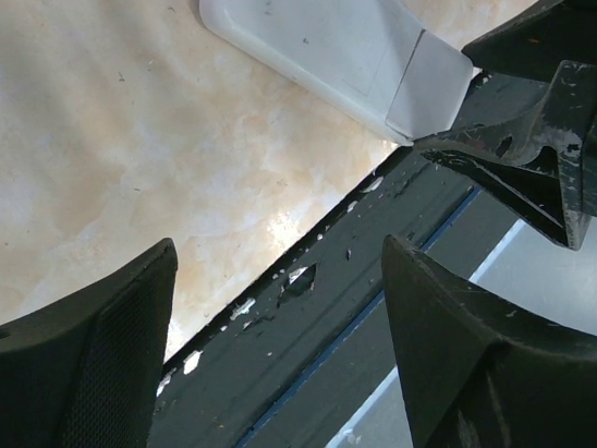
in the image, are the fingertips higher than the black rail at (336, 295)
yes
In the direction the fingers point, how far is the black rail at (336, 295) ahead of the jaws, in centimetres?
3.6cm
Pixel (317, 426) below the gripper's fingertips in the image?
yes
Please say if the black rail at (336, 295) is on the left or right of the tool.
right
